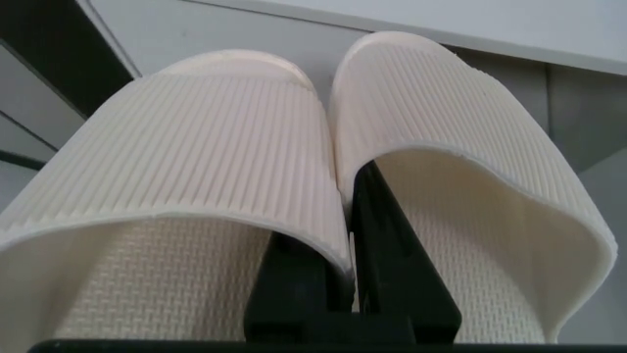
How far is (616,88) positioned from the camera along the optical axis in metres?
0.337

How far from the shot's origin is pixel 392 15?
0.322 metres

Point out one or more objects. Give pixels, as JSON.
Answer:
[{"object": "paired cream slippers", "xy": [225, 147]}]

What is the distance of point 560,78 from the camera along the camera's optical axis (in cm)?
45.2

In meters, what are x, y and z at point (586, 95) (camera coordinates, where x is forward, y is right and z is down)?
(0.386, 0.334, -0.097)

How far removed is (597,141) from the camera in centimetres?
34.8

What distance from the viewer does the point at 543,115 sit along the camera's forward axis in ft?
1.555

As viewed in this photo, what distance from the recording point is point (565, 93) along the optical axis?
43.1cm

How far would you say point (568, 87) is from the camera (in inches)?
16.87

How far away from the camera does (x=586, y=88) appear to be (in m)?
0.389

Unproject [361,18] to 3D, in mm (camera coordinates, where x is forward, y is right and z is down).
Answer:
(317, 51, -156)
